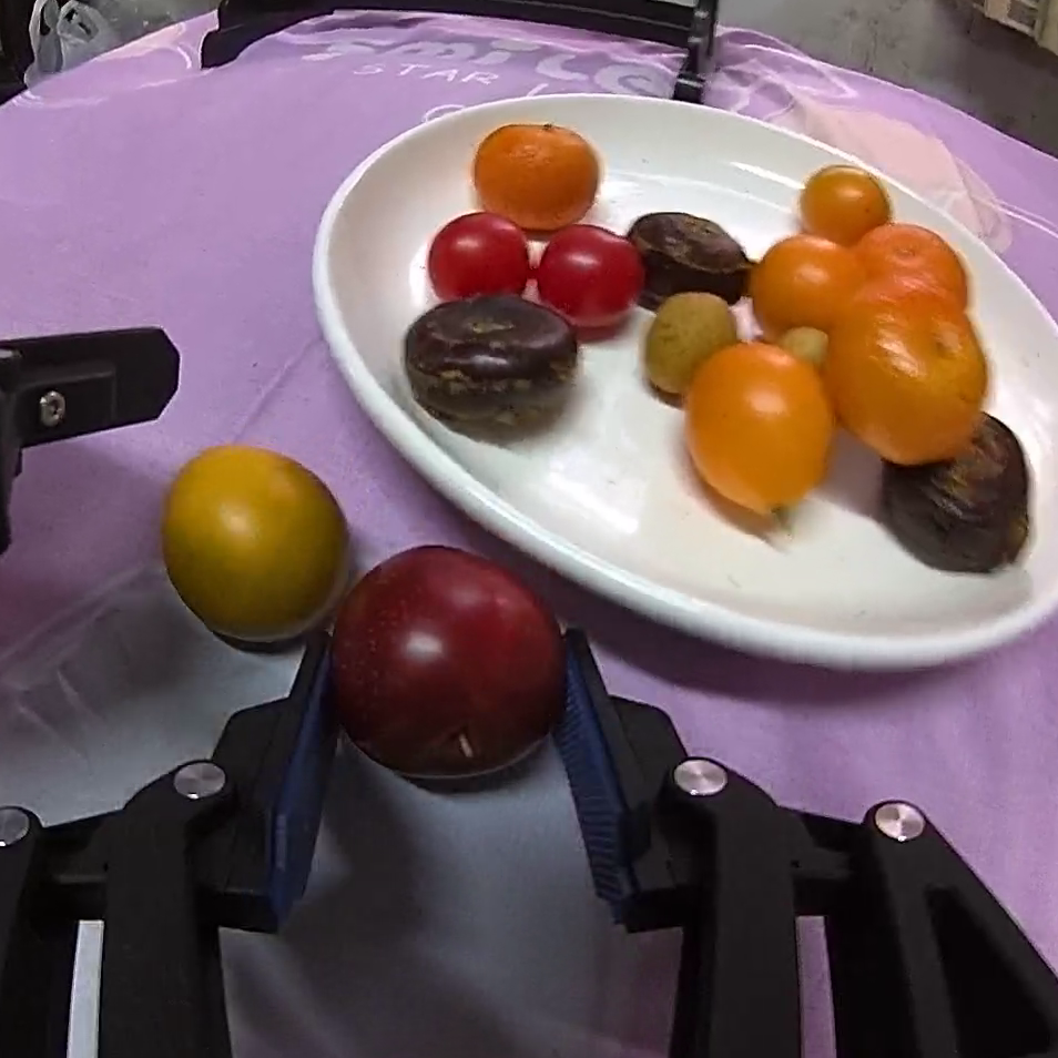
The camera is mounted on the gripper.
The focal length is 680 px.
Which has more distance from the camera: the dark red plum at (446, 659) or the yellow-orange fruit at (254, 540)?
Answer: The yellow-orange fruit
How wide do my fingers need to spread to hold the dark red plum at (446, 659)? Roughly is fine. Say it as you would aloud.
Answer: Thirty-six millimetres
